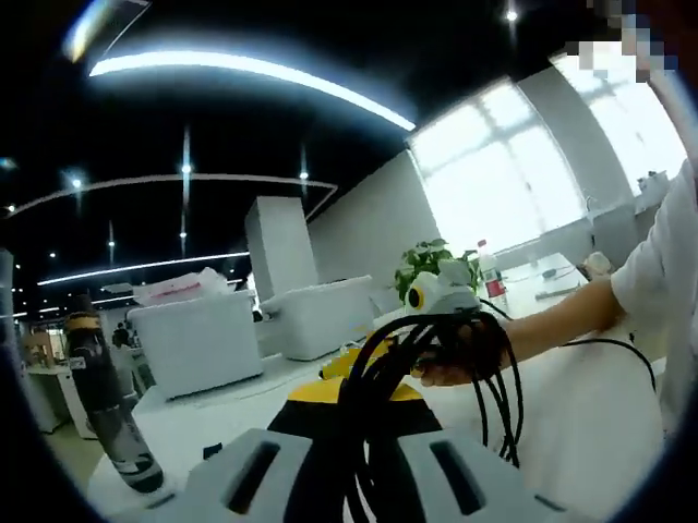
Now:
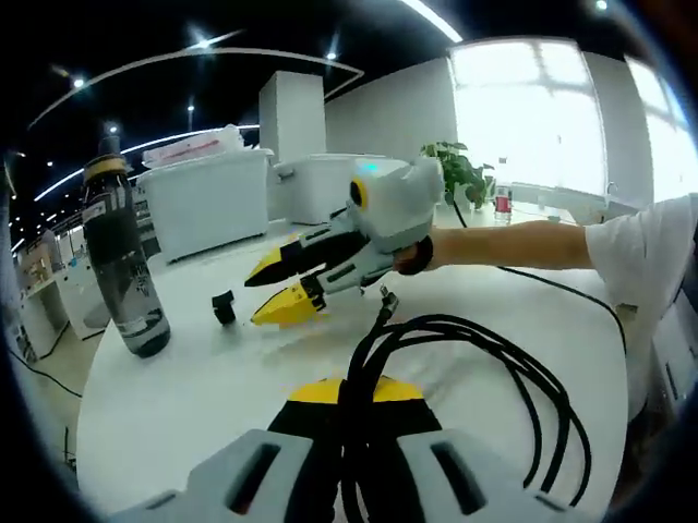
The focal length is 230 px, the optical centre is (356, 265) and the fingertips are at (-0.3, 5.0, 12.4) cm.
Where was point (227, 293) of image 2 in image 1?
[217, 445]
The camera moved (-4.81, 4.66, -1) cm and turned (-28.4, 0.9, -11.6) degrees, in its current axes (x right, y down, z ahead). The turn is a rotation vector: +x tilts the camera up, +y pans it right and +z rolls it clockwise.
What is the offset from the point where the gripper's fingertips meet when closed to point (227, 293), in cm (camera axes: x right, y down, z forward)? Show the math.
In image 1: (217, 445)
Lens distortion: too large to triangulate
Estimated depth ~ 30.4 cm
Right of the camera ~ -19.3 cm
Down from the camera ~ 4.2 cm
Offset = (right, down, depth) - fingertips = (-19.3, 4.2, 30.4) - (-0.3, 5.0, 12.4) = (-19.0, -0.8, 18.0) cm
Would closing now pinch that exact spot? no
